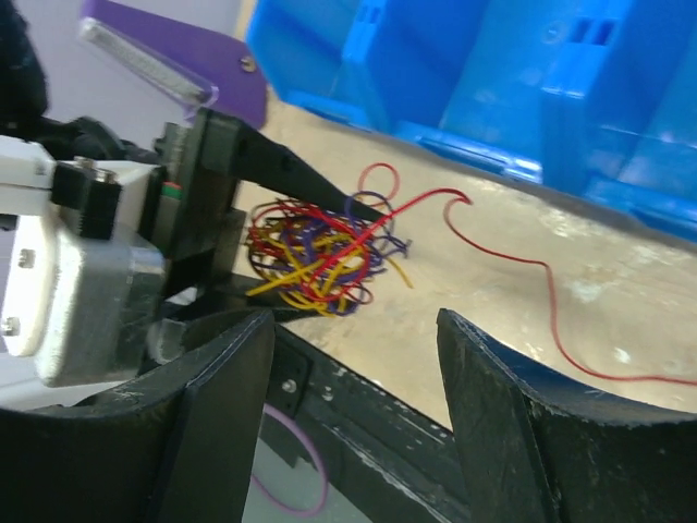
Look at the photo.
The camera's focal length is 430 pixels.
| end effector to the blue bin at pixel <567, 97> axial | 4 in |
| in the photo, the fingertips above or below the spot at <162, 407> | Above |
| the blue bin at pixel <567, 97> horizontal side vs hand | Right |
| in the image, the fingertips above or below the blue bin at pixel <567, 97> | Below |
